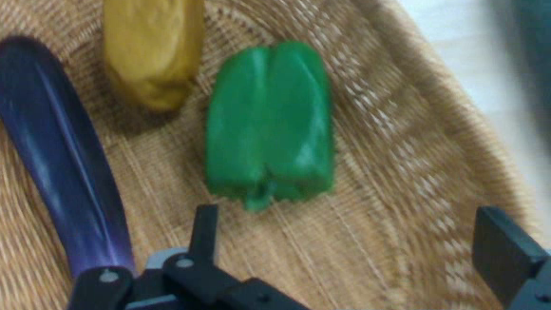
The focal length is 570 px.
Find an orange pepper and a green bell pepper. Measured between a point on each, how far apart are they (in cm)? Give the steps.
Orange pepper: pixel (153, 29), depth ≈ 30.0 cm
Green bell pepper: pixel (271, 125), depth ≈ 27.4 cm
Gap across the image ≈ 7.8 cm
Depth gap = 30.0 - 27.4 = 2.6 cm
Straight-line distance = √(gap across the image² + depth gap²) = √(7.8² + 2.6²) = 8.2 cm
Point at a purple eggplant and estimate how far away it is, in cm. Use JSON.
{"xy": [57, 152], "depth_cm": 31.2}
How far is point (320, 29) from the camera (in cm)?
32.3
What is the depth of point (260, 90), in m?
0.281
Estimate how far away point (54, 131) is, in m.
0.314
